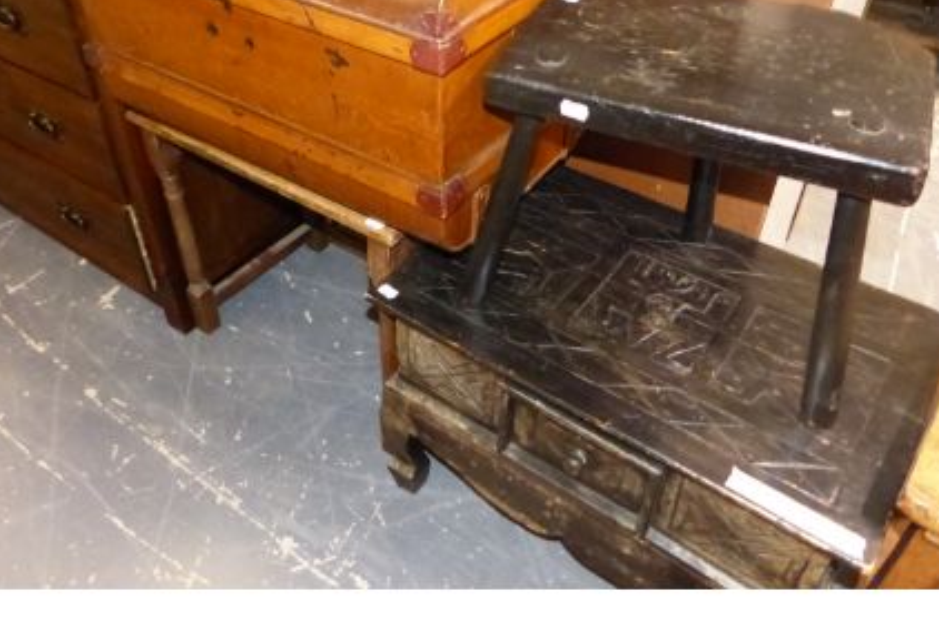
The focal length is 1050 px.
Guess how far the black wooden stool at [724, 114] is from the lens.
42.7 in.
